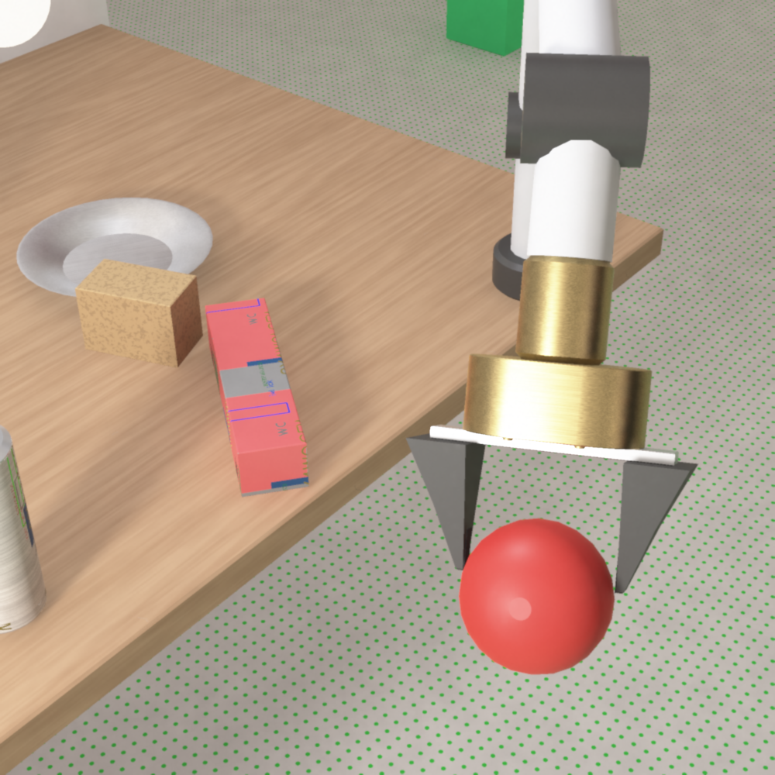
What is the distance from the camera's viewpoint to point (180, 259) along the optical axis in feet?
3.803

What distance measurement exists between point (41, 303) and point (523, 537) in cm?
62.7

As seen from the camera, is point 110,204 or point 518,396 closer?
point 518,396

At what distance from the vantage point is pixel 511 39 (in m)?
3.122

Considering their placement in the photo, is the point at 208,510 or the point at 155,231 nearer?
the point at 208,510

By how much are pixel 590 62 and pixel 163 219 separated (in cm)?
66.0

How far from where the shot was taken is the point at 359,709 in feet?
5.258

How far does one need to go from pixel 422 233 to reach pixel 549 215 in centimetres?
59.2

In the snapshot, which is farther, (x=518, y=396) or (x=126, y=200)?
(x=126, y=200)

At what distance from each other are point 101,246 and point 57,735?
26.56 inches

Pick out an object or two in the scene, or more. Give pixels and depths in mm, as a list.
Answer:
- box [139,312]: 1024 mm

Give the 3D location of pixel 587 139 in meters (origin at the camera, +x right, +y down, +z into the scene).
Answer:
(0.091, -0.113, 0.613)

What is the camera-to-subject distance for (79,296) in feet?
3.395

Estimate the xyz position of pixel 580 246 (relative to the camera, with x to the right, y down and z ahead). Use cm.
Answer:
(8.9, -6.5, 61.6)

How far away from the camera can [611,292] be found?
24.78 inches

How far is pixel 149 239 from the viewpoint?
1.195m

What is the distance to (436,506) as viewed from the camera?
64.9 cm

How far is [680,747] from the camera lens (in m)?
1.555
